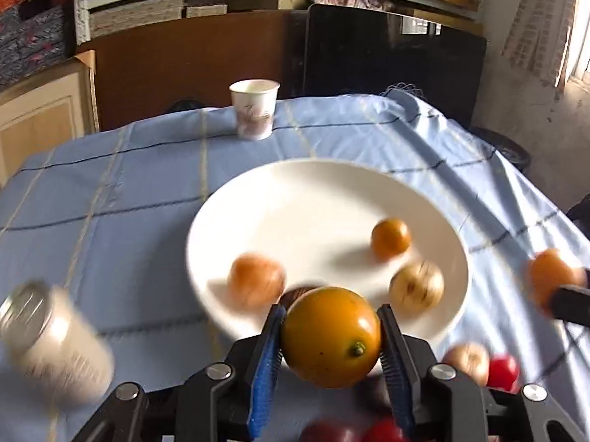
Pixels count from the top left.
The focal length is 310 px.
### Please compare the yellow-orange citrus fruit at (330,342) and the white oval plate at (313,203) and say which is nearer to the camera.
The yellow-orange citrus fruit

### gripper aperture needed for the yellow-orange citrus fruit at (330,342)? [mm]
34 mm

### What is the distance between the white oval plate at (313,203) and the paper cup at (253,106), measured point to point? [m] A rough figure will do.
0.19 m

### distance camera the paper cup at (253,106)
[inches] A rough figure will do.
16 in

